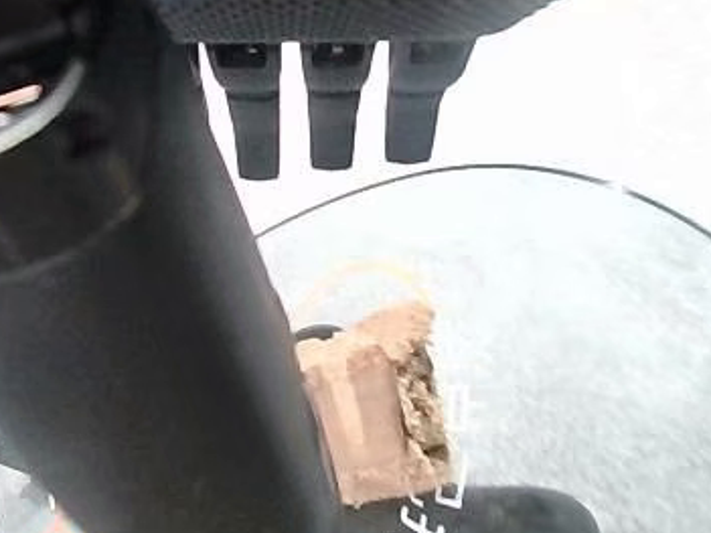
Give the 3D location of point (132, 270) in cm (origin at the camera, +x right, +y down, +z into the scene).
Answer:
(-2.3, 0.0, 6.1)

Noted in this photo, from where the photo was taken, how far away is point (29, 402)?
0.066 metres

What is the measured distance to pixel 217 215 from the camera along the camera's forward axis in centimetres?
7.0

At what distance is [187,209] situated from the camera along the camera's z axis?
0.210 ft

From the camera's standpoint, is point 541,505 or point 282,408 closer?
point 282,408

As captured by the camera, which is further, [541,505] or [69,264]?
[541,505]

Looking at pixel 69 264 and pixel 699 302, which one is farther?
pixel 699 302

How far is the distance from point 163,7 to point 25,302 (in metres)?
0.034

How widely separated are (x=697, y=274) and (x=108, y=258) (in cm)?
67.3

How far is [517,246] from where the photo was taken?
2.525ft

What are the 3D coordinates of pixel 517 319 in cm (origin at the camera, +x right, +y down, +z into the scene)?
(17.6, 5.6, 71.3)

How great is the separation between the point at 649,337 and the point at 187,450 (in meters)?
0.624

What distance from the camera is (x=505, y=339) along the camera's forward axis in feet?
2.323

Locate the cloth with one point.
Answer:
[381,404]

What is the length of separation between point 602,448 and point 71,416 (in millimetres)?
599

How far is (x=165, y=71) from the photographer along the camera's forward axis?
2.39 inches

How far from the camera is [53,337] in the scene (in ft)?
0.201

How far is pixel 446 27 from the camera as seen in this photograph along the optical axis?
0.231ft
